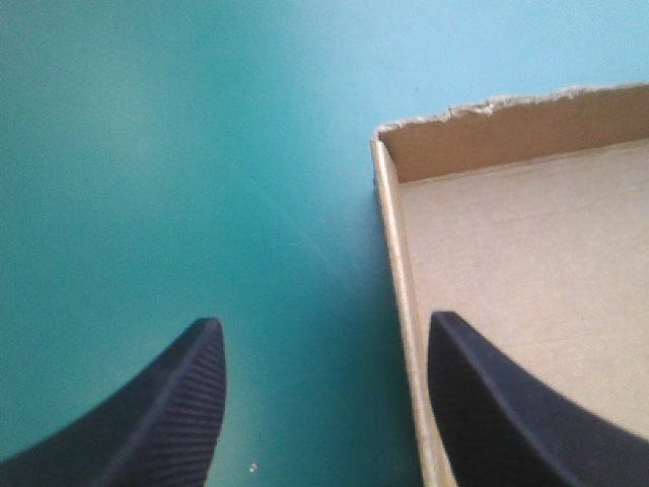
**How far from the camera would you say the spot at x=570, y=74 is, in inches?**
Around 11.6 inches.

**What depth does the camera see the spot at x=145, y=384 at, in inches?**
Approximately 3.4 inches.

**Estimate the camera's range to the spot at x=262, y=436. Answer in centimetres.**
The depth is 29.7 centimetres.

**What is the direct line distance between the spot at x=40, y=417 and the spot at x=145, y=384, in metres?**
Best guess: 0.289 metres.

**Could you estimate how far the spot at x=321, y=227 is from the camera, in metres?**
About 0.307 metres.

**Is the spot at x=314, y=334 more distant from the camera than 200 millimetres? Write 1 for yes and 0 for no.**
1

